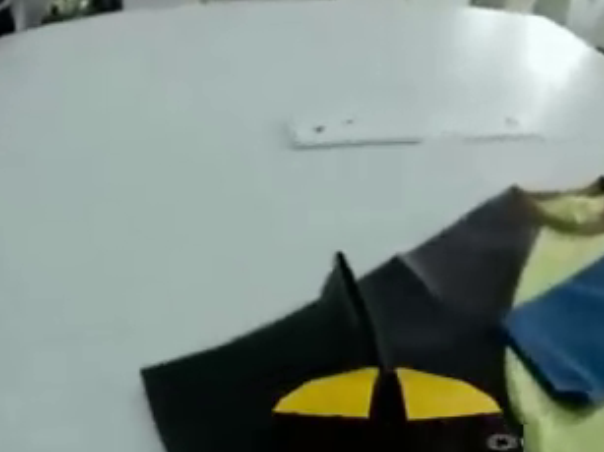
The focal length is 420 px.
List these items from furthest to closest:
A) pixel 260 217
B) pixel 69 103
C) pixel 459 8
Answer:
pixel 459 8 > pixel 69 103 > pixel 260 217

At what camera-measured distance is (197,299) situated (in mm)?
266

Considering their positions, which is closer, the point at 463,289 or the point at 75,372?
the point at 75,372

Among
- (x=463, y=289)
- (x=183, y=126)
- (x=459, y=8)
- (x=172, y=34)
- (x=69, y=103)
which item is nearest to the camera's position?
(x=463, y=289)

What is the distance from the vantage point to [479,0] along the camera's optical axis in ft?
9.987

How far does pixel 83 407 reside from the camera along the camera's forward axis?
0.205 meters

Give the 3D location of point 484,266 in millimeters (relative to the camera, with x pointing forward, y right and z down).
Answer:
(276, 129, 30)

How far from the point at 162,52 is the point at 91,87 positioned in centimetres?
13.9

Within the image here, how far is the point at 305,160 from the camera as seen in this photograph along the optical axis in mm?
378

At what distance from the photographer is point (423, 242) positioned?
0.297 metres

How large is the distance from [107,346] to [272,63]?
1.453 ft

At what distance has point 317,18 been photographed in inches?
28.72

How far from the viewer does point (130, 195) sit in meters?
0.343

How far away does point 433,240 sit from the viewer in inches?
11.78

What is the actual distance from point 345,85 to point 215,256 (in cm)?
30.6

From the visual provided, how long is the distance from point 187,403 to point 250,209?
16.4 centimetres

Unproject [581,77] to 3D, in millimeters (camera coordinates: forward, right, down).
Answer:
(577, 480, -259)

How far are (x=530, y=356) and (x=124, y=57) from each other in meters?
0.665

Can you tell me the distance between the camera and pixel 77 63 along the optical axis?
0.594m

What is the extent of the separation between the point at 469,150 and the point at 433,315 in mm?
215

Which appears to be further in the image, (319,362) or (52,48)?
(52,48)

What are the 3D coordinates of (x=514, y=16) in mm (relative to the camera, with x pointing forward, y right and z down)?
(871, 526, -540)

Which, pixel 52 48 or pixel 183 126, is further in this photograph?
pixel 52 48
